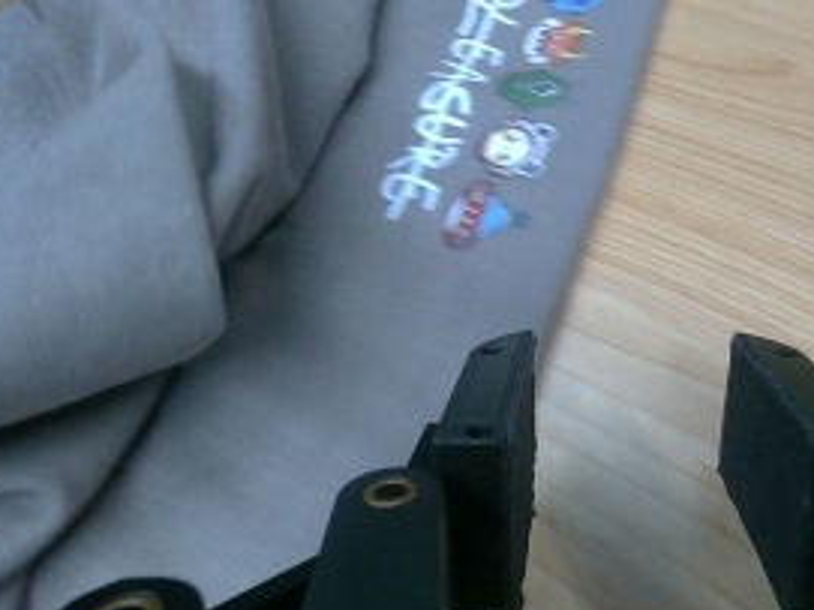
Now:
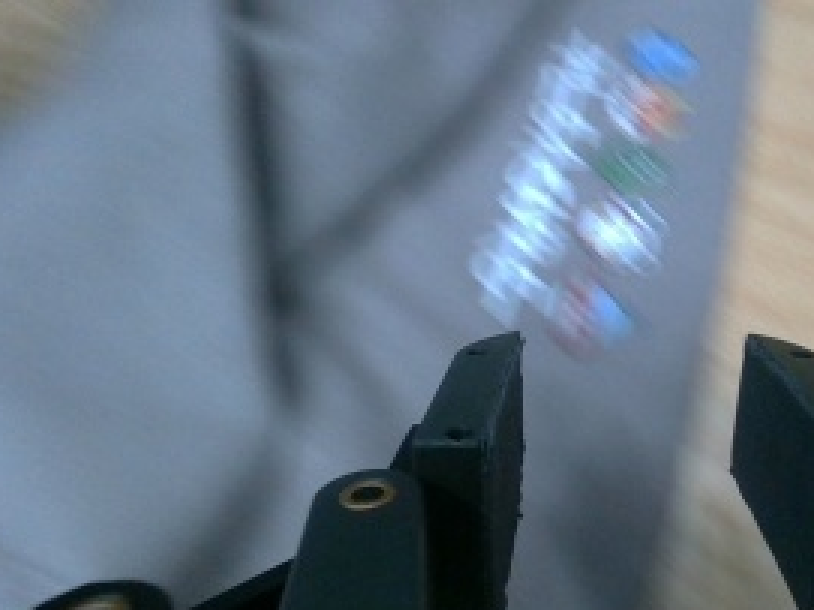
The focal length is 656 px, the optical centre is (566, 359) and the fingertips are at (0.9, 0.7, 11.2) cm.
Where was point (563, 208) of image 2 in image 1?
[468, 125]
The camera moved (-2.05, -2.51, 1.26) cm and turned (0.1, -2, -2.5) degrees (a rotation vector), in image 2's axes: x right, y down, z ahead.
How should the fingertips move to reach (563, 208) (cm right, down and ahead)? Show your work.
Match in image 1: (468, 125)
Lens distortion: small
With the camera's turn undone = (468, 125) rotated by (-0.1, 2, 2.5) degrees = (502, 124)
Shift in y = 124 − 208 = -84 px
Pixels from centre = 124 − 359 = -235 px
Depth = (focal length × move down − pixels from centre × move ahead) ÷ shift = (656 × (-2.51) − (-235) × 1.26) ÷ (-84) = (-1646.56 − (-296.1)) ÷ (-84) = -1350.46 ÷ (-84) = 16.1 cm
Right of the camera = (x − centre x) × depth ÷ focal length = (563 − 566) × 16.1 ÷ 656 = -0.1 cm
Down from the camera = (y − centre y) × depth ÷ focal length = (208 − 359) × 16.1 ÷ 656 = -3.7 cm
Offset = (right, down, depth) − fingertips = (-0.1, -3.7, 16.1) − (0.9, 0.7, 11.2) = (-1.0, -4.4, 4.9) cm
Between the fingers? no
